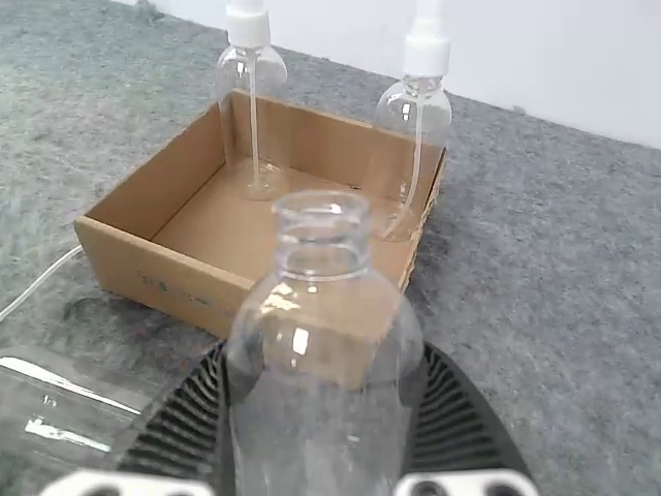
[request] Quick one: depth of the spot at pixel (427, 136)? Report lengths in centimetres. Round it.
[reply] 33
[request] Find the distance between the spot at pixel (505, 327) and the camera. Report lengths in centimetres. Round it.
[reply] 35
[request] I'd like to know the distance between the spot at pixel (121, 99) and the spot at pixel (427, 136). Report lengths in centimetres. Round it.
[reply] 35
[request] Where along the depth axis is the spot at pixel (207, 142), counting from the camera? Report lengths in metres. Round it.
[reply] 0.39
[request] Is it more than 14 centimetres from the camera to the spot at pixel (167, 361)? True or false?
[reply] True
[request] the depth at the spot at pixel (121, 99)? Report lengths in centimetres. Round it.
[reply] 50
